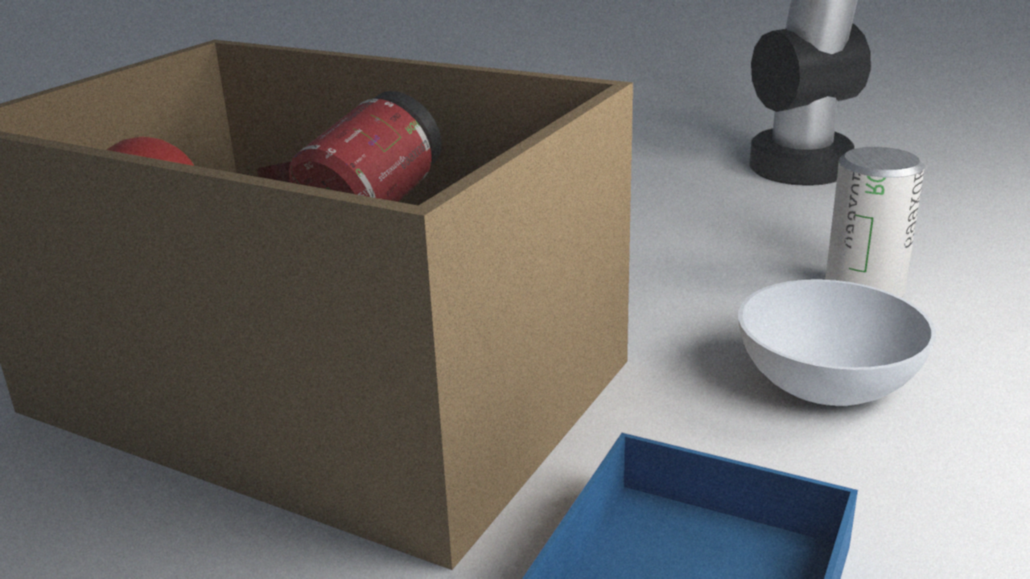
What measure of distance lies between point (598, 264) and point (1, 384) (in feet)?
1.555

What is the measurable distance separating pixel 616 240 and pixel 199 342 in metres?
0.290

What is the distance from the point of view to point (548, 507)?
62.6cm

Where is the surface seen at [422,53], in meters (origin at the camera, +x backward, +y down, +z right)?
(-1.726, -0.406, -0.160)

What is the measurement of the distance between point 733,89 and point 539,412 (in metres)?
0.943

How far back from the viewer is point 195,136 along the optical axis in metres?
0.838

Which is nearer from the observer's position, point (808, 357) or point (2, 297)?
point (2, 297)

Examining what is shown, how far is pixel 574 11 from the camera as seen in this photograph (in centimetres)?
200.5

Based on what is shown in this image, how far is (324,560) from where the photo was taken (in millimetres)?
589

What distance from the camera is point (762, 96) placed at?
111.2 cm

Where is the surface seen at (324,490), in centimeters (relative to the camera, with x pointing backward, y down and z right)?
(-60.4, 12.1, -11.4)

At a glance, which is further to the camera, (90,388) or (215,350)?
(90,388)

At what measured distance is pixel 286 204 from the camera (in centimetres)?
52.1

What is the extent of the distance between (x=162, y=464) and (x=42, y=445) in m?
0.099

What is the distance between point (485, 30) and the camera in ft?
6.160

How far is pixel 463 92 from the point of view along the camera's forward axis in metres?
0.740

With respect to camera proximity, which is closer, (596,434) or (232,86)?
(596,434)
